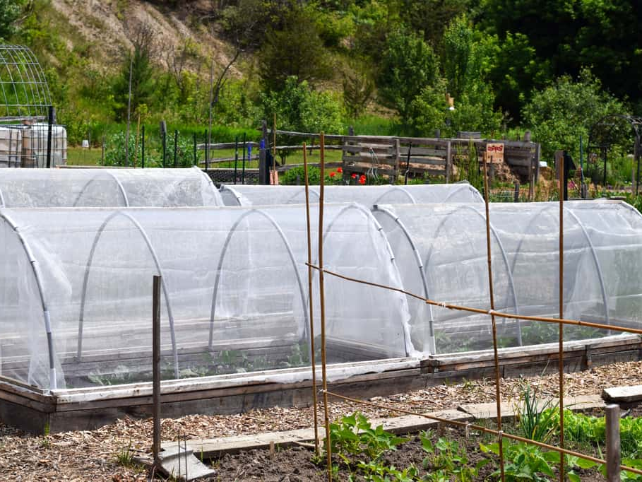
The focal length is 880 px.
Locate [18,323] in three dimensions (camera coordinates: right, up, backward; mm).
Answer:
(-2185, -595, -6356)

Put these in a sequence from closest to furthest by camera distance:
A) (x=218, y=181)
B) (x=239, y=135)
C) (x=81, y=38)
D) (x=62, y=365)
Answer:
(x=62, y=365) < (x=218, y=181) < (x=239, y=135) < (x=81, y=38)

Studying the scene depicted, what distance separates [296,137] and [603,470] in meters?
22.8

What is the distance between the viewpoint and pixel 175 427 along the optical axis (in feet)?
19.7

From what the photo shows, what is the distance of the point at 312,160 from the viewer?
26.4 meters

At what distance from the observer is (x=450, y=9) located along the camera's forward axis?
44.3m

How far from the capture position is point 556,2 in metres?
36.4

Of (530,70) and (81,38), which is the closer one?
(530,70)

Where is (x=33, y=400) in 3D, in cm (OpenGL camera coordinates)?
(-192, -106, -588)

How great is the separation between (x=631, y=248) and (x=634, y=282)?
34 centimetres

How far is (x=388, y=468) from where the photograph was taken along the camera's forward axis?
4.97 meters

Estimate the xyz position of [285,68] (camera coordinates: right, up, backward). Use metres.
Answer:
(-1.55, 7.56, -38.67)

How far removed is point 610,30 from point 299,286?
3093 cm

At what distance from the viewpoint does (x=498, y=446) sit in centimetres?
475

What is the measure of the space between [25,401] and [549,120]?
75.3 feet

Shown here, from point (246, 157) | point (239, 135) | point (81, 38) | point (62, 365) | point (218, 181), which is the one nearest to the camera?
point (62, 365)

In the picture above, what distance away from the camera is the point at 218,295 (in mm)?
6959

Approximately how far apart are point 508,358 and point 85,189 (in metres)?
5.17

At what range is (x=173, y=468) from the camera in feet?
16.1

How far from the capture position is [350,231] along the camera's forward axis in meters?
7.61

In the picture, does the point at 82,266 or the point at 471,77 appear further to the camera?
the point at 471,77

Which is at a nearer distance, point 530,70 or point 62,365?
point 62,365

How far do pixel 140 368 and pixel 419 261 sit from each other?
2.61 m
